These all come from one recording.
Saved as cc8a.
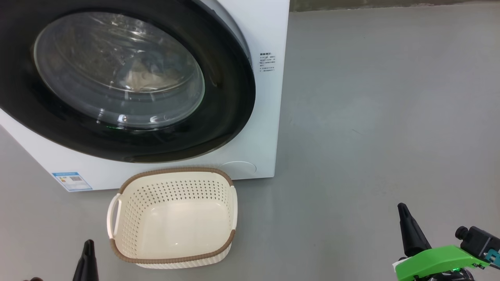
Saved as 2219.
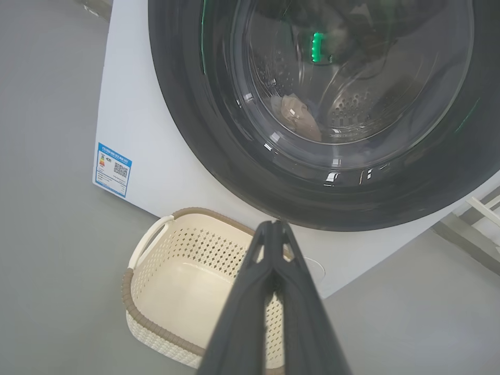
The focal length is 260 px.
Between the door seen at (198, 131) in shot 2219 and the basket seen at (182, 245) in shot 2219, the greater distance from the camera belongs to the basket.
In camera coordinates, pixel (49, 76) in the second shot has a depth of 29.8 inches.
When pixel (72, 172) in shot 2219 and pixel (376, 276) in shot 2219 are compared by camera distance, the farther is pixel (376, 276) in shot 2219.
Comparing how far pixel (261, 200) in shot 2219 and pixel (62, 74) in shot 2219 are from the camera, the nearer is pixel (261, 200) in shot 2219.
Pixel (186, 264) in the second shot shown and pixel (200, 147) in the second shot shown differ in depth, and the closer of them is pixel (200, 147) in the second shot shown.
